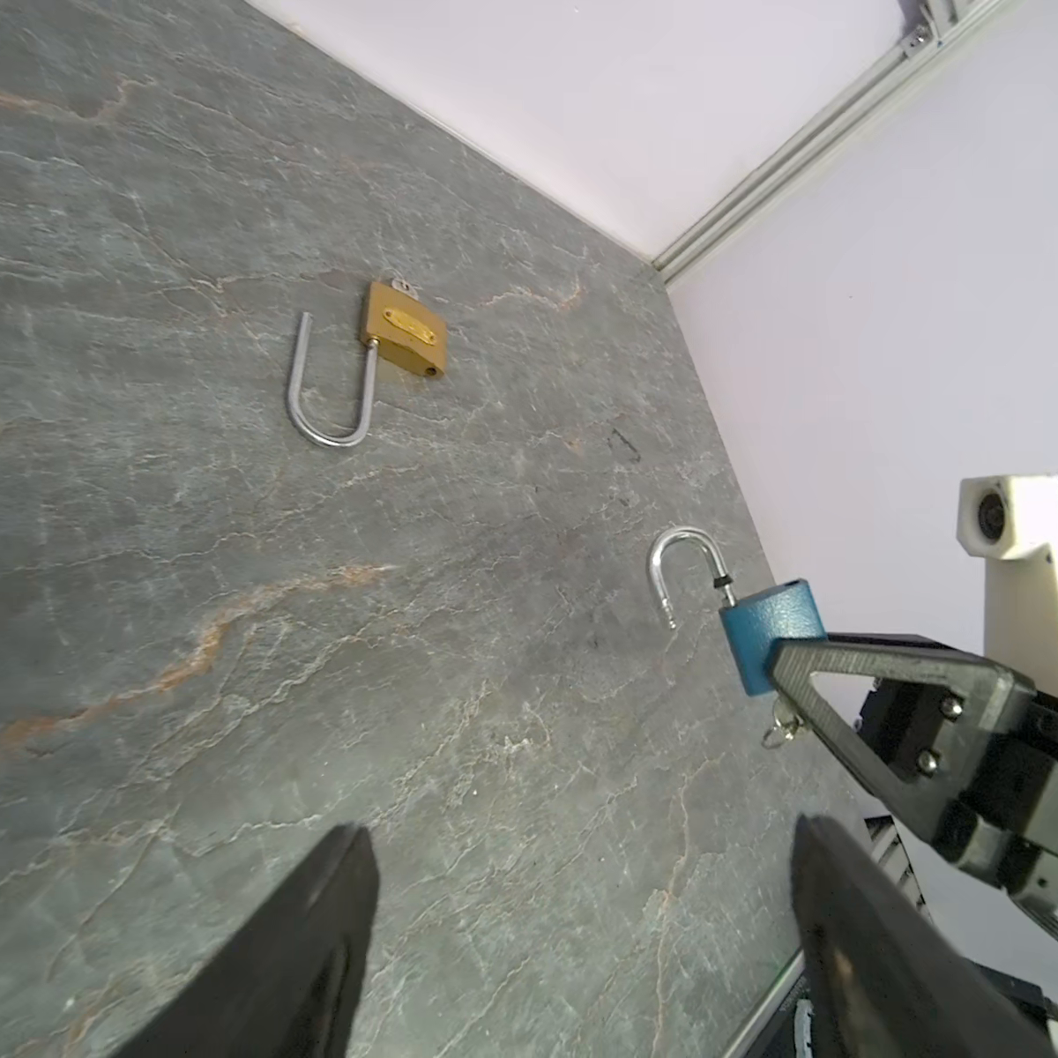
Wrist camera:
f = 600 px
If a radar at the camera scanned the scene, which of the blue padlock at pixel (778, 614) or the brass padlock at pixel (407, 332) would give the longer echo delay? the brass padlock
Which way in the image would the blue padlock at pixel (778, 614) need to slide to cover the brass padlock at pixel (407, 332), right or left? left
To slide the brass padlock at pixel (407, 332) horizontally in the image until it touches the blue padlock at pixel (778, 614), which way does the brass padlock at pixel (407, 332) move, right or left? right
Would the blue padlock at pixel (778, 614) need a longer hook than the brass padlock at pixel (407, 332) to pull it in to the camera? no
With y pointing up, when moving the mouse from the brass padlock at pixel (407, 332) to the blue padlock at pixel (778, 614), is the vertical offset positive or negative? negative
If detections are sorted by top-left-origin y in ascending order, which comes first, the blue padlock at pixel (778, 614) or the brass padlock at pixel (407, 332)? the brass padlock
